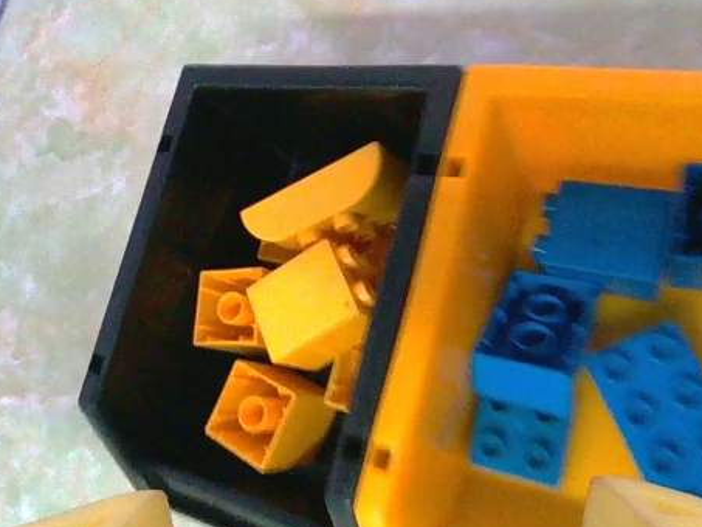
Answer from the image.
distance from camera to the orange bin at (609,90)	0.171m
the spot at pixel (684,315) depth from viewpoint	0.211m
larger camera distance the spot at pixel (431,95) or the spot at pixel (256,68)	the spot at pixel (256,68)
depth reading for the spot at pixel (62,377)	0.346m
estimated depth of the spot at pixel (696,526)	0.071m
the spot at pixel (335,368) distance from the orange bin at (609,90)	0.139m
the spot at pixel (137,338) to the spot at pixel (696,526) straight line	0.208m
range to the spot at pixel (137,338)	0.237m
